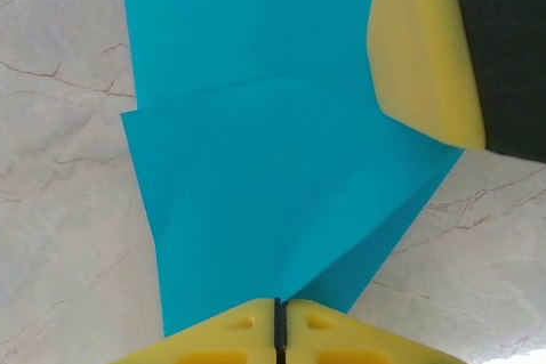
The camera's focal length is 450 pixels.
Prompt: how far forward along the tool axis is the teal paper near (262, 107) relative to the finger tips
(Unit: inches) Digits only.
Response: 1.3

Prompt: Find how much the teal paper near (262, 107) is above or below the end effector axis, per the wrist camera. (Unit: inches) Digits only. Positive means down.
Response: -1.4

